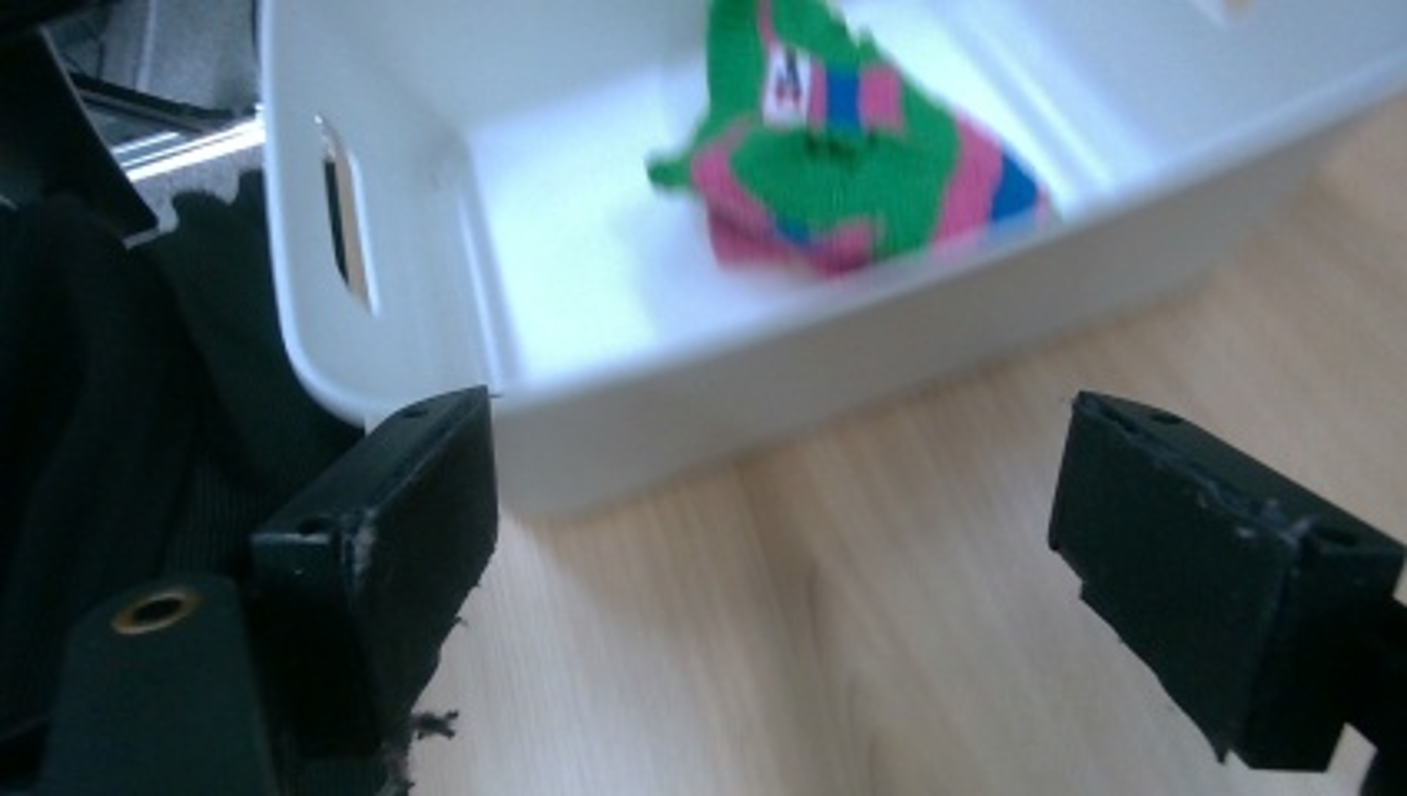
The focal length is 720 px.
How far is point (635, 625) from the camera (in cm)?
21.2
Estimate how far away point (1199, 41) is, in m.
0.23
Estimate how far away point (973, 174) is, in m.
0.21
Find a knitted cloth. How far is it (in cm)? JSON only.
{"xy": [841, 174], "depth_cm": 21.1}
